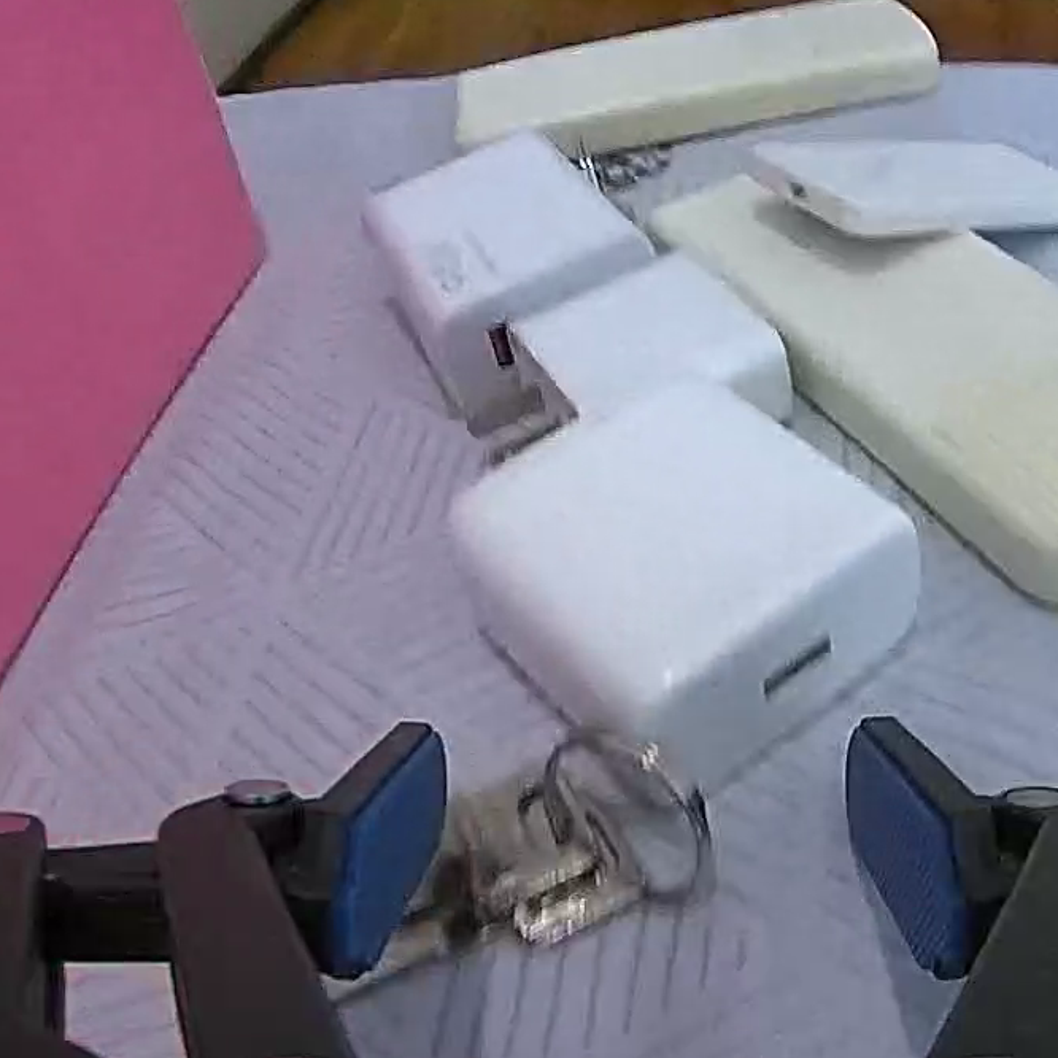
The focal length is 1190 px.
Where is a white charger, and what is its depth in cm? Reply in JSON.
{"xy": [688, 575], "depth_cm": 16.3}
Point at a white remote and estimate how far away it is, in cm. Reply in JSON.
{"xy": [864, 188], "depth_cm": 23.6}
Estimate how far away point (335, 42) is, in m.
2.071
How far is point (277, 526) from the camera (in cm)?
23.0
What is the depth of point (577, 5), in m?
1.963
